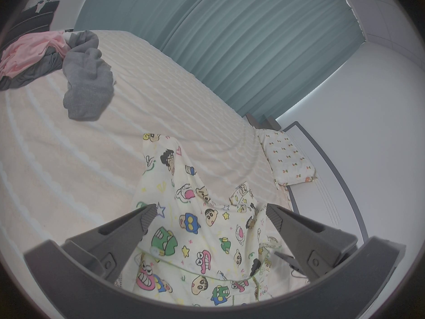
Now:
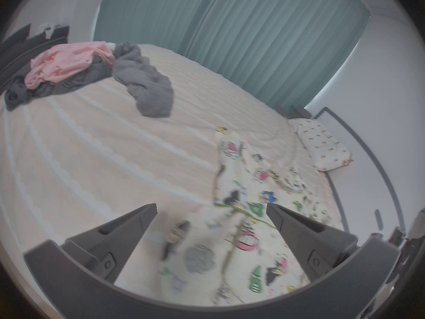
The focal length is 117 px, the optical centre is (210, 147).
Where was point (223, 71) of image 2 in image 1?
[197, 71]
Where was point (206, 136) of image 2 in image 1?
[131, 146]
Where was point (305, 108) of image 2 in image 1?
[276, 119]
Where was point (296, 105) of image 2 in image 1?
[268, 116]
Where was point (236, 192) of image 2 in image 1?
hidden
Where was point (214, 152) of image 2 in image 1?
[134, 165]
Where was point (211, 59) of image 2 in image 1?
[187, 57]
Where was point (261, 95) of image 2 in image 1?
[233, 101]
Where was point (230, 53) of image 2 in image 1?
[207, 54]
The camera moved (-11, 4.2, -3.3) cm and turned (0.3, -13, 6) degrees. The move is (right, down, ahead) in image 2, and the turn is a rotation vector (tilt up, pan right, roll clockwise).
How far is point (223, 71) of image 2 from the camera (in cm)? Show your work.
Same point in image 1: (197, 71)
Lens distortion: too large to triangulate
Estimated depth: about 120.1 cm
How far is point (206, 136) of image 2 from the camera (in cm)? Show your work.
Same point in image 1: (131, 146)
Lens distortion: too large to triangulate
Estimated depth: about 30.0 cm
